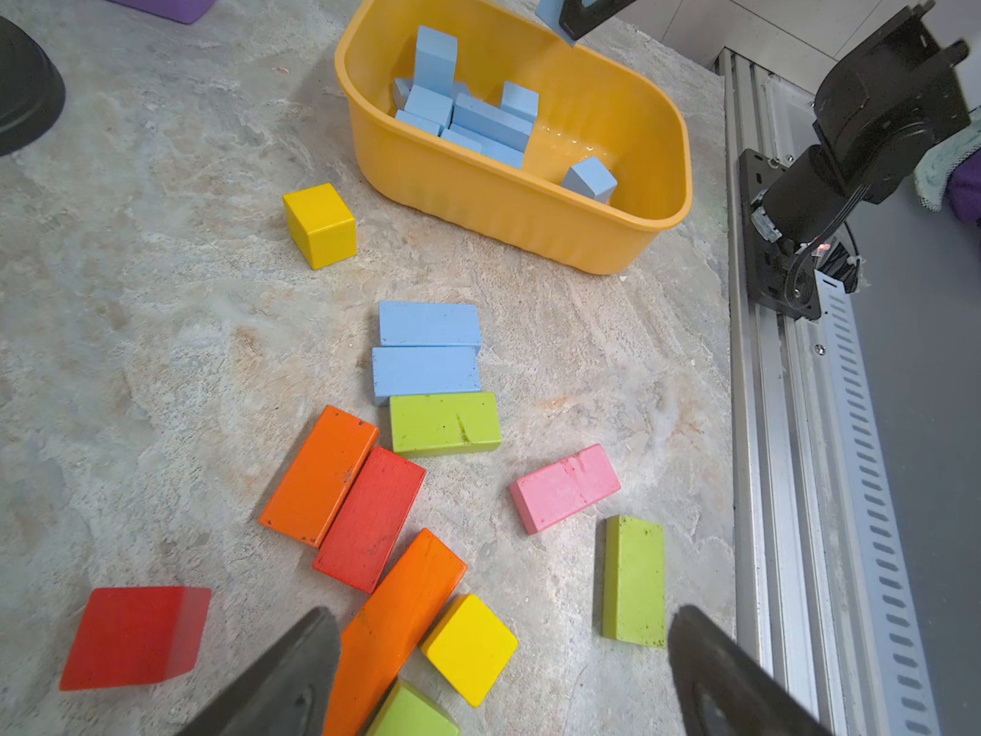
Question: Can you confirm the green brick at <442, 424> lies to the right of the end effector?
Answer: No.

Question: What distance separates the green brick at <442, 424> from the camera in millimeters? Leave out the unit.
Answer: 218

